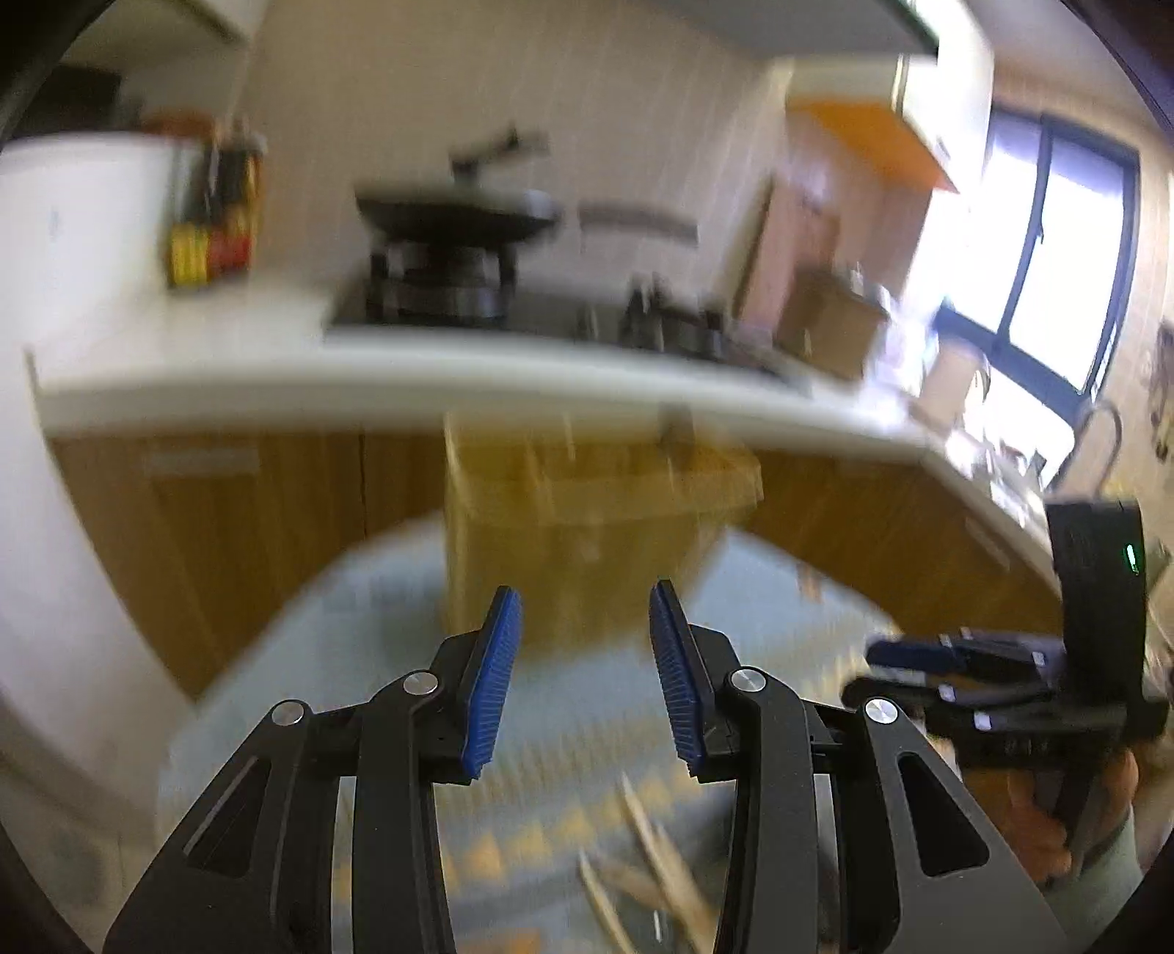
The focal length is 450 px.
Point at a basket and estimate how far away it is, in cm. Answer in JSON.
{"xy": [588, 529], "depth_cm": 22.8}
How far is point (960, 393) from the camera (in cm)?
86.0
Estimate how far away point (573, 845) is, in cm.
19.2
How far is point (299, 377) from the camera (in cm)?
31.1
